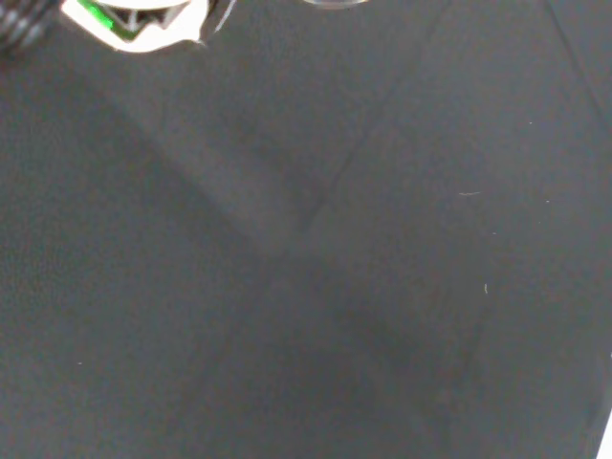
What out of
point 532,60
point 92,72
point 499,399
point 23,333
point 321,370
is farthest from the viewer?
point 532,60

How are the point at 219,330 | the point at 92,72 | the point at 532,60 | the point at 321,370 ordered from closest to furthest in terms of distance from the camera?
the point at 92,72
the point at 219,330
the point at 321,370
the point at 532,60

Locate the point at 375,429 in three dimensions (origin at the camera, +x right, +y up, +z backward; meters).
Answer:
(0.051, -0.152, -0.447)

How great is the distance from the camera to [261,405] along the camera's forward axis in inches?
15.07

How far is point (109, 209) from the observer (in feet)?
1.057

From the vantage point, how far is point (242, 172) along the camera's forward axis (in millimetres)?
375

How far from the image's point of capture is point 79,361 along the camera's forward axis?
1.023ft

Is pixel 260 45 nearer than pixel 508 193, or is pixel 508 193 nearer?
pixel 260 45

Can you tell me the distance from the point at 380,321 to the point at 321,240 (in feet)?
0.283

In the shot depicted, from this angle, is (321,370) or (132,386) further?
(321,370)

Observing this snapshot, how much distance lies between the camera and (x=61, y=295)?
306mm

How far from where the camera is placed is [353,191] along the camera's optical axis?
0.436 meters

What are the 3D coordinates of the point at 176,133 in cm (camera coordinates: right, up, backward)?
(-7.8, 5.8, -34.7)

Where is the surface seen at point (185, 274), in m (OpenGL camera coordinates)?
(-0.074, -0.027, -0.350)

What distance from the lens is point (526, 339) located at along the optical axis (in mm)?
577

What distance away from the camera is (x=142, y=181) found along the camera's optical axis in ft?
1.094

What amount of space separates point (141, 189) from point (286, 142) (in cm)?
10.9

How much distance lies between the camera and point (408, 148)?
0.473 m

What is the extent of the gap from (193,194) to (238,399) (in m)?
0.133

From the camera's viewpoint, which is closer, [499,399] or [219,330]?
[219,330]

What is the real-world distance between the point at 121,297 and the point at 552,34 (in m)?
0.514

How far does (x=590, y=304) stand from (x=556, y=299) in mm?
73

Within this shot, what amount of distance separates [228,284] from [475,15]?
34.3cm
